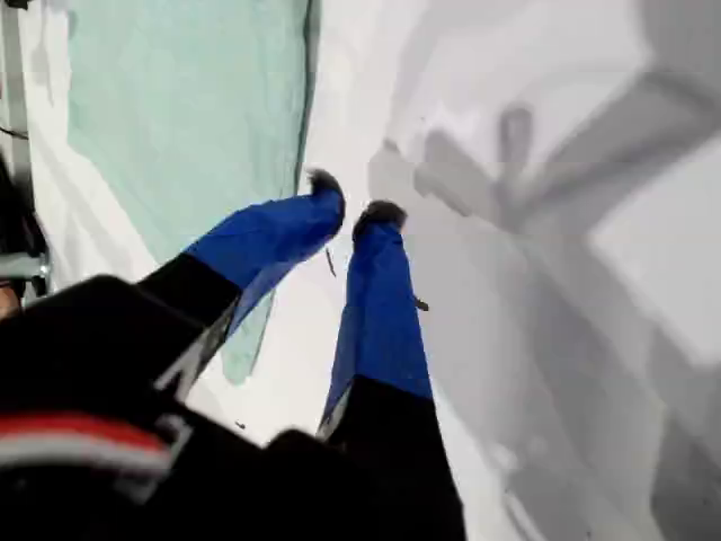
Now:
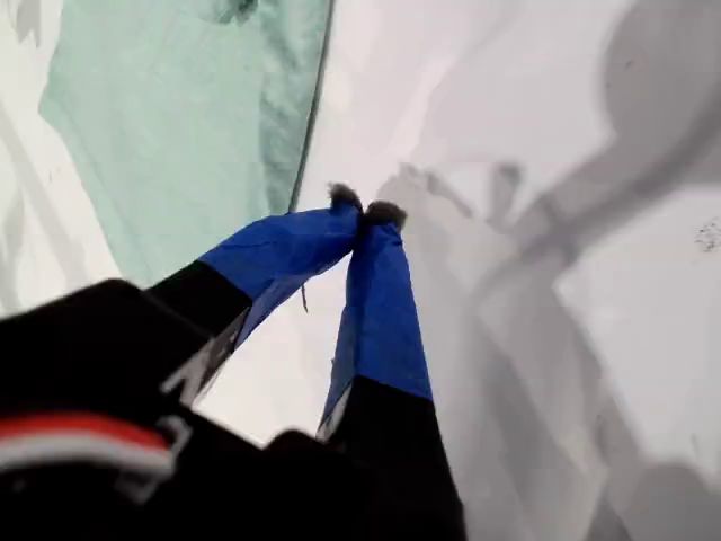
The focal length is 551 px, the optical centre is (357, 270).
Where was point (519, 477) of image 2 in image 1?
[572, 416]
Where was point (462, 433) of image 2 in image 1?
[502, 378]
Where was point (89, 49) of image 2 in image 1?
[96, 66]
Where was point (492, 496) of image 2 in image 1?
[546, 442]
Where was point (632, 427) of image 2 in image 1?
[689, 336]
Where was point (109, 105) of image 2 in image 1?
[122, 116]
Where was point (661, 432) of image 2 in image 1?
out of view
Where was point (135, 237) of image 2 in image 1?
[165, 241]
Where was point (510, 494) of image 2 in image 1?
[565, 437]
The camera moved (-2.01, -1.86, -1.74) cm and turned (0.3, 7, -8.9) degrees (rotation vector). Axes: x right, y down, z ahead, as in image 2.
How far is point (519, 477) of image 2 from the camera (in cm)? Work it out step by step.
Same point in image 1: (572, 416)
Lens distortion: small
With the camera's turn undone = (572, 416) rotated by (-0.3, -7, 8.9) degrees = (474, 439)
Shift in x = 474 − 519 = -45 px
Pixels from centre = 474 − 357 = 117 px
Depth = (focal length × move right − pixels from centre × move ahead) / shift = (551 × (-2.01) − 117 × (-1.74)) / (-45) = (-1107.51 − (-203.58)) / (-45) = -903.93 / (-45) = 20.1 cm
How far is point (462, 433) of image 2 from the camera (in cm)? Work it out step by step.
Same point in image 1: (502, 378)
Lens distortion: small
With the camera's turn undone = (502, 378) rotated by (-0.3, -7, 8.9) degrees = (414, 394)
Shift in x = 414 − 462 = -48 px
Pixels from centre = 414 − 357 = 57 px
Depth = (focal length × move right − pixels from centre × move ahead) / shift = (551 × (-2.01) − 57 × (-1.74)) / (-48) = (-1107.51 − (-99.18)) / (-48) = -1008.33 / (-48) = 21.0 cm
